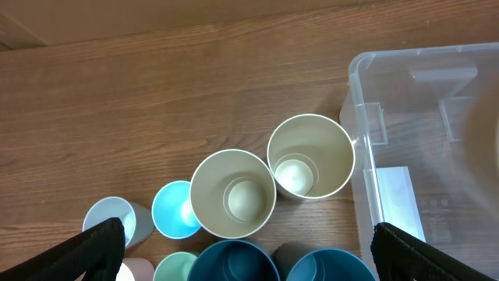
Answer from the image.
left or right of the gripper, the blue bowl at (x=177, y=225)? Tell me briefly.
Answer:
I'm going with left.
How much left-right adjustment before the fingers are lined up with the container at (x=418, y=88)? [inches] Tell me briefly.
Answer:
That's 10.0 inches right.
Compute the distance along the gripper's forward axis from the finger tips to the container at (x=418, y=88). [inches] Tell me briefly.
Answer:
About 12.0 inches.
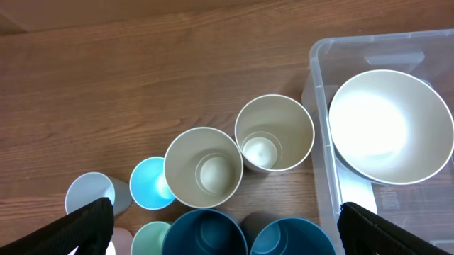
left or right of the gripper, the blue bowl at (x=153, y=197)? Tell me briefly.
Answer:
I'm going with left.
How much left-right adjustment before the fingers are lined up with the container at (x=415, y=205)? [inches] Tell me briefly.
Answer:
That's 12.5 inches right.
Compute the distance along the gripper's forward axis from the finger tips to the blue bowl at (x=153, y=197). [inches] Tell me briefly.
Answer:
About 8.3 inches.
